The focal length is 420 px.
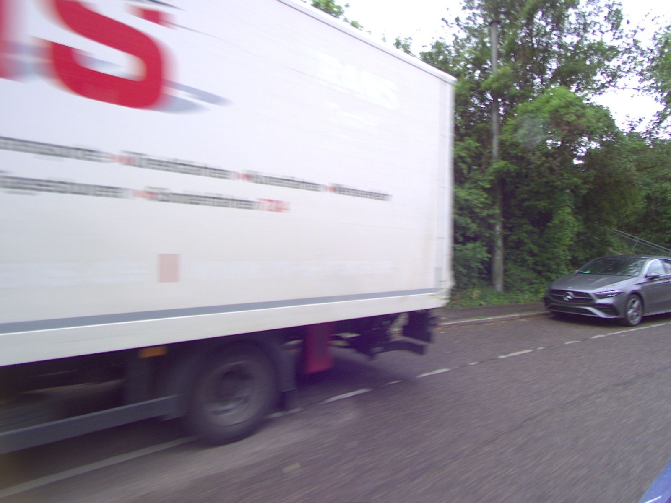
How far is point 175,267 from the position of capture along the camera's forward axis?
9.04 ft

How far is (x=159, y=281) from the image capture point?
8.80ft

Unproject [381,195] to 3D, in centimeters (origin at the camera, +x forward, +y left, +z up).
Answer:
(389, -43, 51)

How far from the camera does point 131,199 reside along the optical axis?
102 inches

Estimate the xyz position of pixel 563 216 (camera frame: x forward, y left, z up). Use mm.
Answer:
(12052, -6772, 1019)

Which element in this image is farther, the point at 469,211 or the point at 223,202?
the point at 469,211

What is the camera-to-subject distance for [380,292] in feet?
12.8

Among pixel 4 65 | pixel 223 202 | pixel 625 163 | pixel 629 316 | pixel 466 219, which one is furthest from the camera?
pixel 625 163

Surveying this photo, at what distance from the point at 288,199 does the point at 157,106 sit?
3.57 ft

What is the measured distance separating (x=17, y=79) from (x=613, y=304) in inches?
375

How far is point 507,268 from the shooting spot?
13.1m

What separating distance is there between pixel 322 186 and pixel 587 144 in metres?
11.2

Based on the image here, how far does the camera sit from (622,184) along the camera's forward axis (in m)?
13.5

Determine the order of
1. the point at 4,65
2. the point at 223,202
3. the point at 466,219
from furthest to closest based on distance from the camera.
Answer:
the point at 466,219, the point at 223,202, the point at 4,65

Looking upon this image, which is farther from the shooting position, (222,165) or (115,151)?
(222,165)

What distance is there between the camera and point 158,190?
2651 mm

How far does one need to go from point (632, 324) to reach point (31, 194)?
9865 millimetres

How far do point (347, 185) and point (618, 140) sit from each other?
1148 cm

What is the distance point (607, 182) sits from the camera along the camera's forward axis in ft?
45.4

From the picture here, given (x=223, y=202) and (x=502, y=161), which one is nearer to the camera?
(x=223, y=202)

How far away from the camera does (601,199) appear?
45.4 ft

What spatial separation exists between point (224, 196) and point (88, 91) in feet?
3.09

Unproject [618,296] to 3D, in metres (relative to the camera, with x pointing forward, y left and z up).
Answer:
(8.06, -5.66, -0.86)
